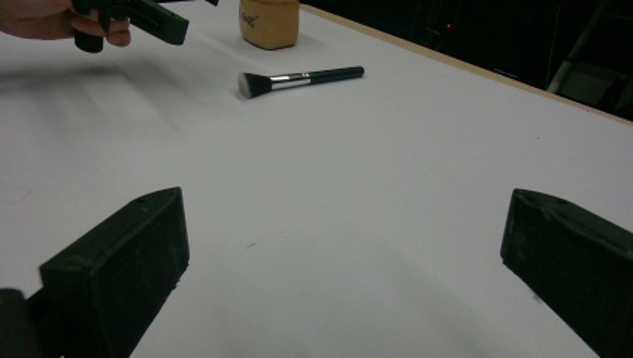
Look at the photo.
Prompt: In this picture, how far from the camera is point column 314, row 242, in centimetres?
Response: About 19.0 cm.

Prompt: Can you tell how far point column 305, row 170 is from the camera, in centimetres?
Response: About 24.2 cm.

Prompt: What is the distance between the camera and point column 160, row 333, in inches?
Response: About 5.6 in.

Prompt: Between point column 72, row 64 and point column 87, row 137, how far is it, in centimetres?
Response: About 16.8 cm.

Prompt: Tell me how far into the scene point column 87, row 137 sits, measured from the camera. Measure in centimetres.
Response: About 25.3 cm.

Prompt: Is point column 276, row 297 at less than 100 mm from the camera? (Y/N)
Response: N.

